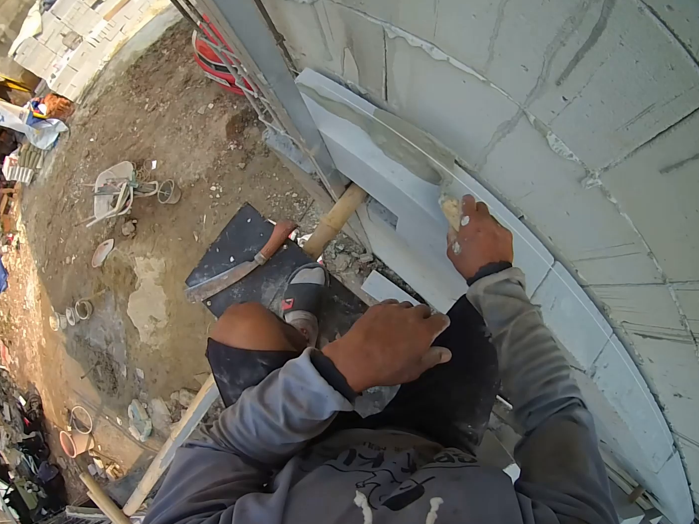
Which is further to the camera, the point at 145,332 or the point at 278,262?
the point at 145,332

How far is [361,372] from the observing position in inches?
10.40

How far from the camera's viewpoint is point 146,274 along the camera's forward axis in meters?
2.80

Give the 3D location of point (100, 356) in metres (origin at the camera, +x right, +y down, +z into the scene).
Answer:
(-3.584, 1.379, 3.204)

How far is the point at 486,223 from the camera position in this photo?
1.212 feet

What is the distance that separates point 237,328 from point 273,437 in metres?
0.13

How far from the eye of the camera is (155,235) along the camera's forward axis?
3.10m

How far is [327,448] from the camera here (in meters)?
0.34

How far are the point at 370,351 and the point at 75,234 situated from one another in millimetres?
5818

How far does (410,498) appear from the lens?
0.650 feet

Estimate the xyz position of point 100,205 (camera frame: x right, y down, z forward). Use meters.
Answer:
(-3.236, -0.755, 2.988)

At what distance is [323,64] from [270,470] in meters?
0.64

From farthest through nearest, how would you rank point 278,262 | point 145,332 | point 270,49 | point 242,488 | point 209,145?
point 209,145 → point 145,332 → point 278,262 → point 270,49 → point 242,488

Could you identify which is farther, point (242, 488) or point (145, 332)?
point (145, 332)

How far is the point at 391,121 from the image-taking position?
16.08 inches

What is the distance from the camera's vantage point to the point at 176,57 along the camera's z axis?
11.394 feet

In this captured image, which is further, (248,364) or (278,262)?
(278,262)

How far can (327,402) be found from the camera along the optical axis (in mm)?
262

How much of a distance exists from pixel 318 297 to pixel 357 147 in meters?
0.38

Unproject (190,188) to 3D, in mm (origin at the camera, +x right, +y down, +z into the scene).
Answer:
(-1819, -859, 3135)

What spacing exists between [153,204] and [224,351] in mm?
3658

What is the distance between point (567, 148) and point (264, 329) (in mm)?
404

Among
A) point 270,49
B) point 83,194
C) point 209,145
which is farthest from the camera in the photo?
point 83,194
